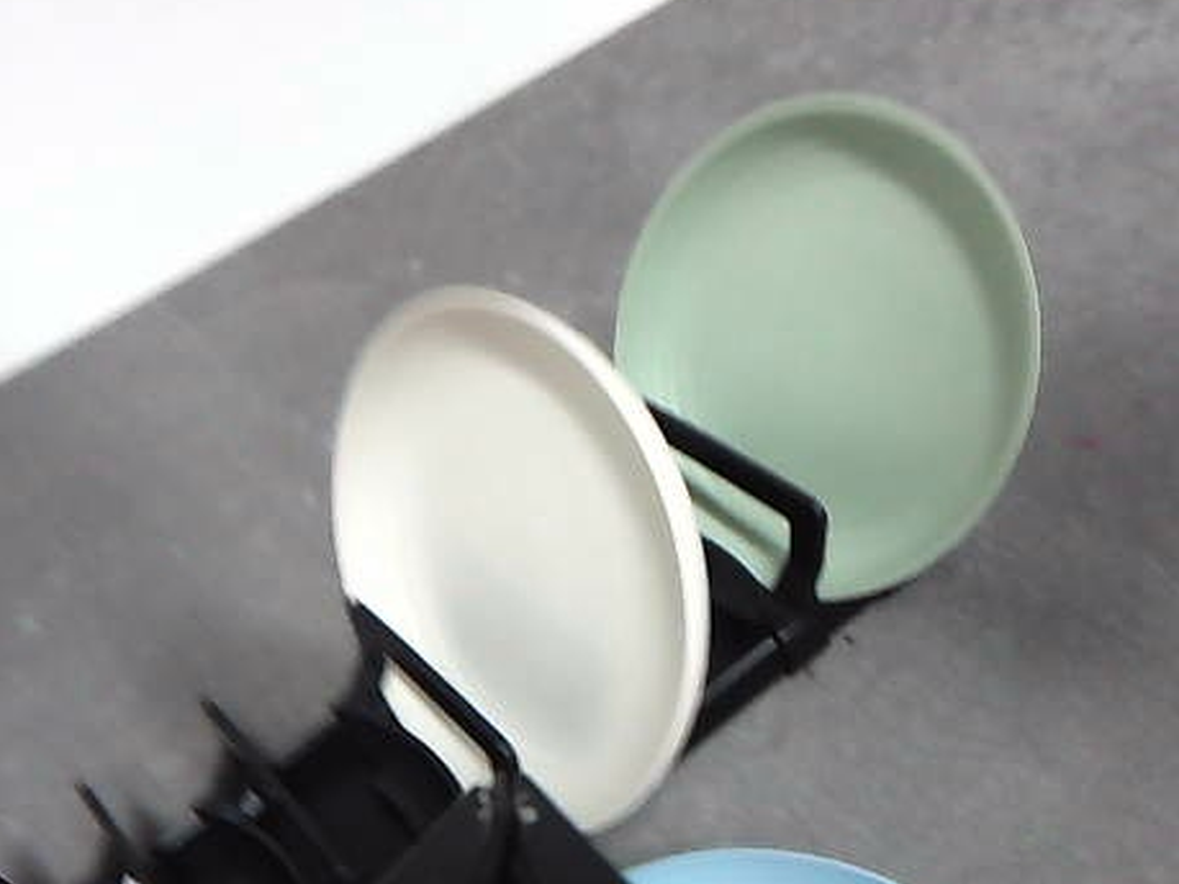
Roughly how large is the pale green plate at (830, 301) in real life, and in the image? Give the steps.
Physical span ≈ 14.5 cm
Edge pixels: (724, 439), (1001, 194)
Span in pixels = √((1001 − 724)² + (439 − 194)²) = 370 px
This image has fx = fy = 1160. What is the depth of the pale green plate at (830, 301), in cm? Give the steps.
Depth = focal length × physical span ÷ span in pixels = 1160 × 14.5 ÷ 370 = 45.5 cm
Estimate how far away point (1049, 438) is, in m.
0.548
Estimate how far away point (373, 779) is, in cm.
47.6
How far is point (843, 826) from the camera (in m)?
0.437
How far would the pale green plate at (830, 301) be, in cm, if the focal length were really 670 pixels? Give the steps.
Depth = focal length × physical span ÷ span in pixels = 670 × 14.5 ÷ 370 = 26.3 cm
